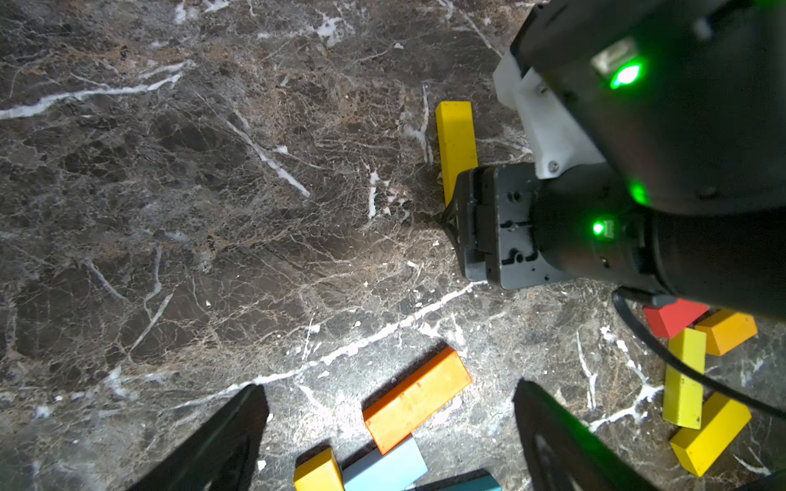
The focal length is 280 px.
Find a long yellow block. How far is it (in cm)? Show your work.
Location: (317, 474)
Edge pixels: (295, 469), (339, 469)
Apparent size = 339 - 295 = 44 px
Real size: about 3.3 cm
Depth = focal length * real size / apparent size = 280 * 3.3 / 44 = 21.0 cm
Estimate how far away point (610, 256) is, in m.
0.115
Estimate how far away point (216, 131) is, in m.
0.219
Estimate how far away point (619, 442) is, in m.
0.268
